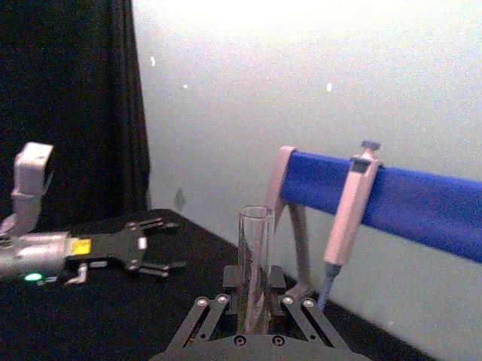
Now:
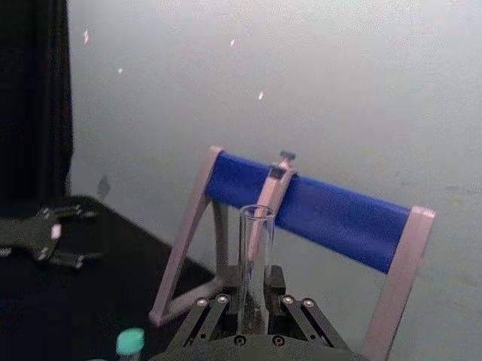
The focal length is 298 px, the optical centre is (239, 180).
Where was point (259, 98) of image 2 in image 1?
[327, 91]
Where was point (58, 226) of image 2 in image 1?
[144, 238]
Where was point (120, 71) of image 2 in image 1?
[185, 87]
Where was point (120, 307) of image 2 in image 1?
hidden
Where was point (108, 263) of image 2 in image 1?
[191, 271]
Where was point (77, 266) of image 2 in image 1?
[164, 275]
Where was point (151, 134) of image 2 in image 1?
[219, 143]
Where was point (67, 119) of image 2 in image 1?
[143, 140]
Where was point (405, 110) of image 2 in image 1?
out of view
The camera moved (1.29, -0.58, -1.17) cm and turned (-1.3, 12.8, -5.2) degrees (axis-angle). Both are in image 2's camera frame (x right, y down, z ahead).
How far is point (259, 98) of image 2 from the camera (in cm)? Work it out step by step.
Same point in image 1: (327, 91)
Lens distortion: small
Without the rotation = (327, 91) rotated by (1.3, -12.8, 5.2) degrees = (266, 93)
Parallax in x = 266 − 259 = 7 px, too small to triangulate
Depth ≈ 50.9 cm
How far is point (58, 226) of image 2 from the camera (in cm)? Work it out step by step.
Same point in image 1: (144, 238)
Lens distortion: small
Without the rotation = (144, 238) rotated by (1.3, -12.8, 5.2) degrees = (59, 224)
Parallax in y = 224 − 226 = -2 px, too small to triangulate
Depth ≈ 39.6 cm
